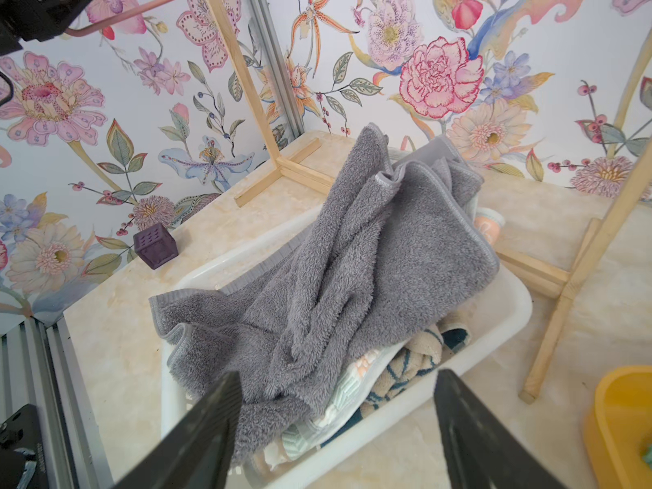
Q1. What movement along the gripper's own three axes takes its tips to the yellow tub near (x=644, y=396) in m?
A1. 0.278 m to the right, 0.147 m down and 0.101 m forward

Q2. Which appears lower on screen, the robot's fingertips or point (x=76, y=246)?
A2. the robot's fingertips

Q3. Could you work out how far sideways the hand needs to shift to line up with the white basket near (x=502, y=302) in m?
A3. 0.162 m to the right

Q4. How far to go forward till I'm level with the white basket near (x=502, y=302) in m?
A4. ~0.152 m

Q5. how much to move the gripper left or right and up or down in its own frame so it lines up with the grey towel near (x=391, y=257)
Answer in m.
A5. 0.052 m to the right and 0.054 m down

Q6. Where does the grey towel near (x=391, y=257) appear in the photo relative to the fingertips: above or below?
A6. above

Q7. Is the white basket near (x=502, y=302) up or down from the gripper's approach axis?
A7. down

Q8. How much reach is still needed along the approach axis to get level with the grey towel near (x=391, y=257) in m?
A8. ~0.174 m

